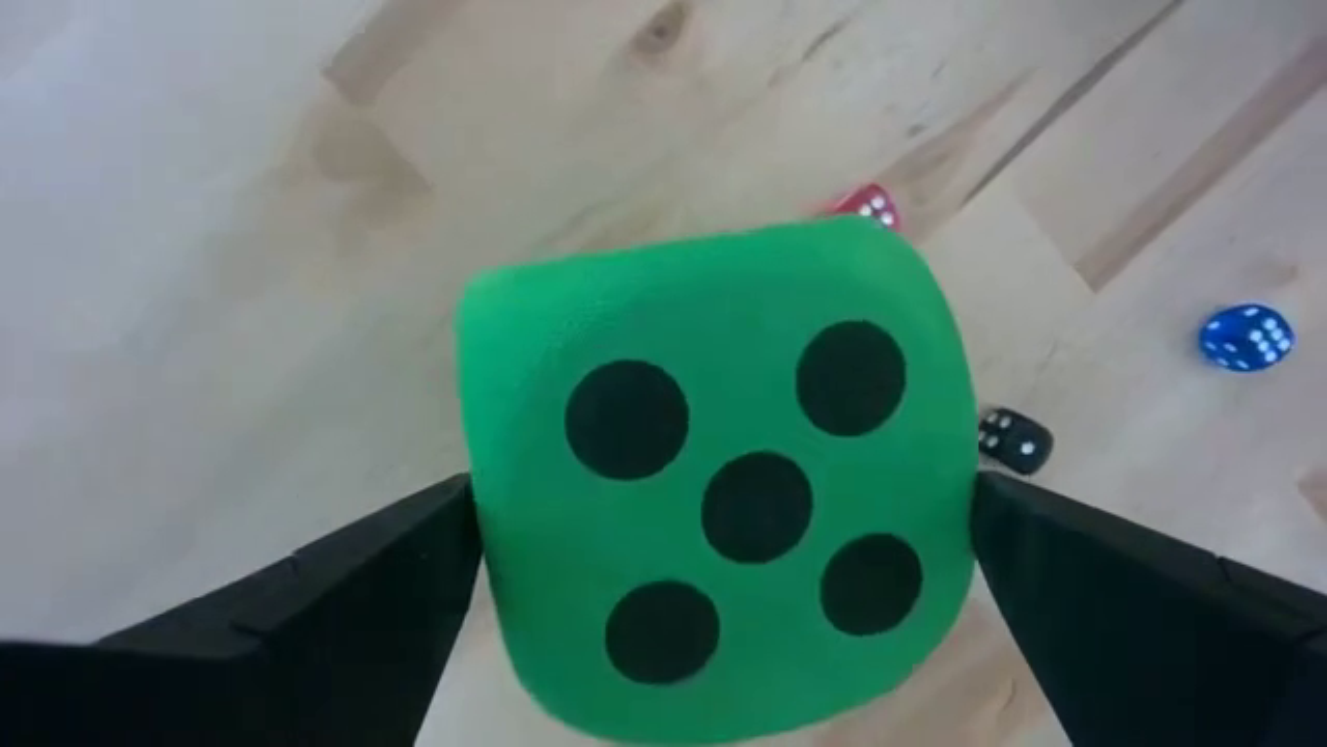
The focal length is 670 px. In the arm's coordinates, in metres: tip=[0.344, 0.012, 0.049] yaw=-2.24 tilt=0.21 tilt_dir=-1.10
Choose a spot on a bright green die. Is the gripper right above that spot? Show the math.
Bright green die: pixel (714, 488)
Going straight down, the gripper lands at: (731, 496)
Error right in the picture ≈ -0.005 m
Error up in the picture ≈ 0.006 m
Picture right, in the arm's axes = (cos(yaw), sin(yaw)) = (cos(-2.24), sin(-2.24)) = (-0.620, -0.784)
Picture up, in the arm's axes = (-sin(yaw), cos(yaw)) = (0.784, -0.620)
Move = error right × picture right + error up × picture up = -0.005 × (-0.620, -0.784) + 0.006 × (0.784, -0.620) = (0.008, 0.000) m
New position = tip + move = (0.344, 0.012) + (0.008, 0.000) = (0.352, 0.012) m
Length of the move = √(0.008² + 0.000²) = 0.008 m
Lined up (within 0.02 m)? 0.008 < 0.02, so yes
